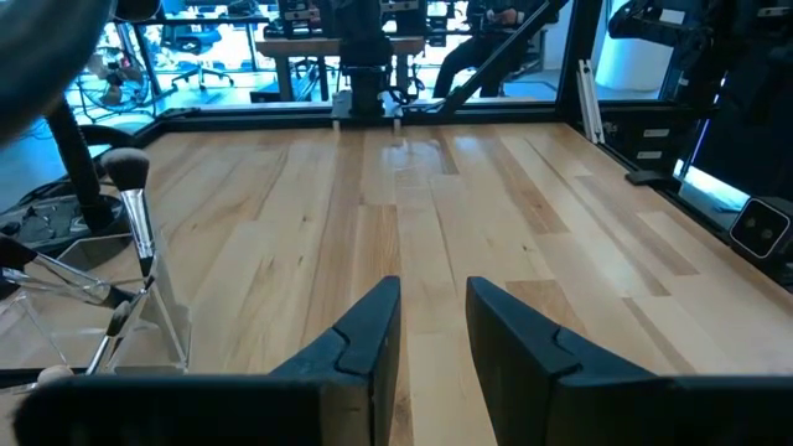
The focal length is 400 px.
How much does the wrist need to advance for the fingertips to be even with the brush near (125, 161)? 16.5 cm
Lining up with the brush near (125, 161) — what's the left/right and up/down move for the gripper? left 19.2 cm, then up 0.6 cm
